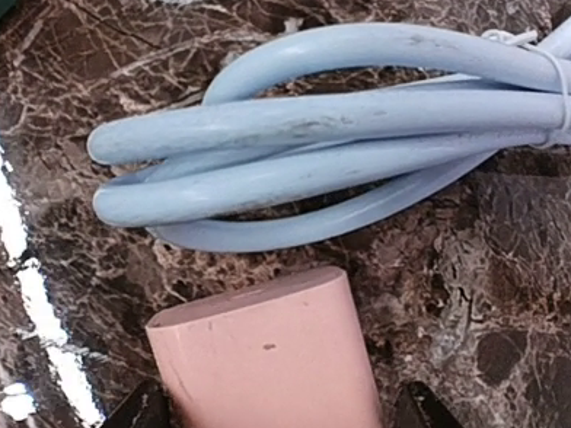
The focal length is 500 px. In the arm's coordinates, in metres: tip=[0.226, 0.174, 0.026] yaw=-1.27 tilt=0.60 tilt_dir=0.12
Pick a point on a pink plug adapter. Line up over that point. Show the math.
Pink plug adapter: pixel (264, 364)
Spot straight below the gripper: (284, 407)
Gap right in the image ~ -0.004 m
Gap up in the image ~ 0.012 m
Image right, in the arm's axes = (cos(yaw), sin(yaw)) = (cos(-1.27), sin(-1.27)) = (0.296, -0.955)
Image up, in the arm's axes = (-sin(yaw), cos(yaw)) = (0.955, 0.296)
Move = gap right * image right + gap up * image up = -0.004 * (0.296, -0.955) + 0.012 * (0.955, 0.296) = (0.010, 0.007) m
Goal = tip + move = (0.226, 0.174) + (0.010, 0.007) = (0.236, 0.181) m
Length of the move = sqrt(0.010**2 + 0.007**2) = 0.012 m
Lined up to begin with (within 0.02 m)? 0.012 < 0.02, so yes
